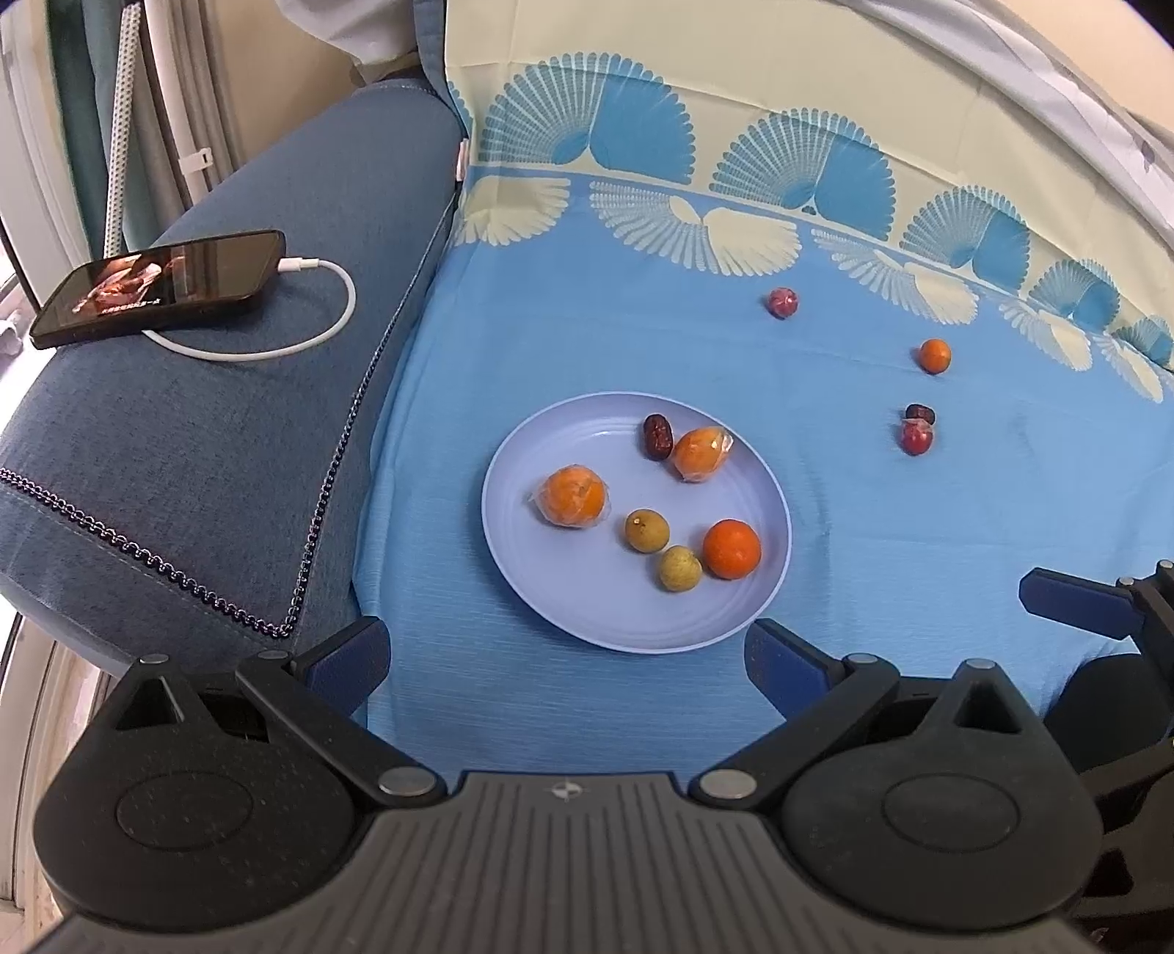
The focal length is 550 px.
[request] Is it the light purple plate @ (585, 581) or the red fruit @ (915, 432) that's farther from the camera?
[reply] The red fruit.
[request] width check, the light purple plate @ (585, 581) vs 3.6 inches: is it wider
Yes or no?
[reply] Yes.
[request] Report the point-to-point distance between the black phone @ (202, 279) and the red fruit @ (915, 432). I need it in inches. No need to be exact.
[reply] 21 inches.
